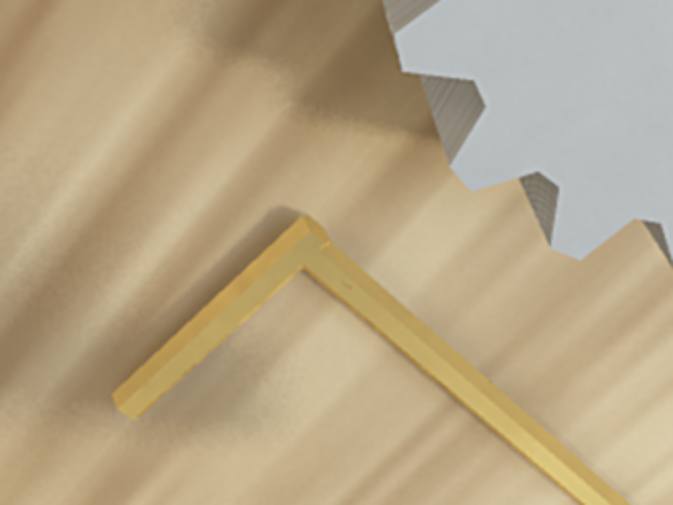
Comparing how far point 438,42 and the hex key located at 442,368 are from the camera, the nearer is point 438,42.
The photo places the gear located at 662,78 at a depth of 0.080 m.
Looking at point 410,28 and point 514,192, the one further back is point 514,192.
The actual distance between the gear located at 662,78 and point 438,42 is close to 0.016 m.
Between point 256,490 and the hex key located at 442,368, the distance is 0.027 m.
The depth of point 256,490 is 0.121 m.
Point 534,488 and point 194,116 differ in depth, and the closer of them is point 194,116.
In the real scene, point 410,28 and point 194,116 are separated by 0.030 m, point to point.
